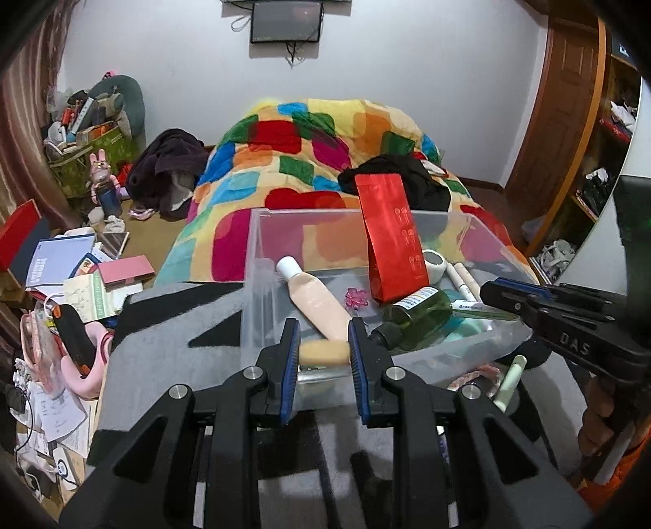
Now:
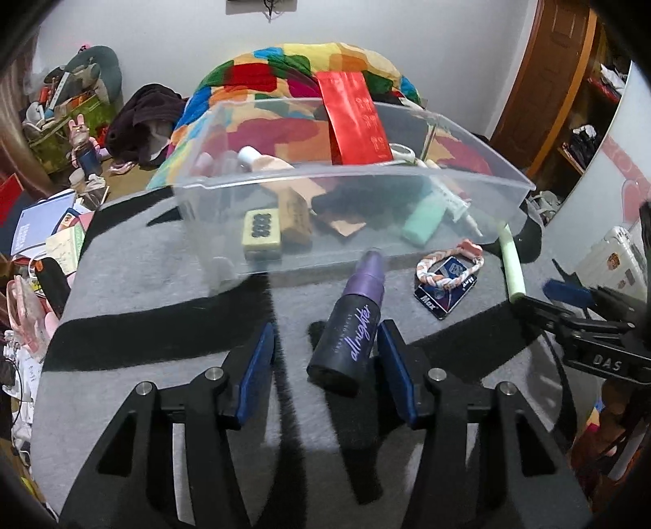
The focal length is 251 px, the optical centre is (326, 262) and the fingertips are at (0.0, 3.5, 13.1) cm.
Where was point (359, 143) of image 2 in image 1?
[398, 265]
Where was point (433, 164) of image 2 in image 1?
[462, 267]
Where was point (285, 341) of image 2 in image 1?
[331, 470]
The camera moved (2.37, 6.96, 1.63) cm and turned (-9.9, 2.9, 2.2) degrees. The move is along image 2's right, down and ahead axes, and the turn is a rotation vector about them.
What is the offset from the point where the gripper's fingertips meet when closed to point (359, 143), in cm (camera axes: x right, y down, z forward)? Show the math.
Match in image 1: (398, 265)
Lens distortion: too large to triangulate
Depth by eye ~ 20.7 cm
Right of the camera ~ 3.0 cm
Down from the camera ~ -10.8 cm
From the fingertips = (right, down, depth) - fingertips = (3.0, -10.8, 20.7) - (0.0, 3.5, 13.1) = (3.0, -14.3, 7.6) cm
Between the fingers? no
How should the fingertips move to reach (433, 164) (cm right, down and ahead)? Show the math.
Match in image 1: (462, 267)
Lens distortion: too large to triangulate
Depth by eye ~ 26.7 cm
Right of the camera ~ 13.1 cm
Down from the camera ~ -11.9 cm
From the fingertips = (right, down, depth) - fingertips = (13.1, -11.9, 26.7) - (0.0, 3.5, 13.1) = (13.1, -15.4, 13.6) cm
Between the fingers? no
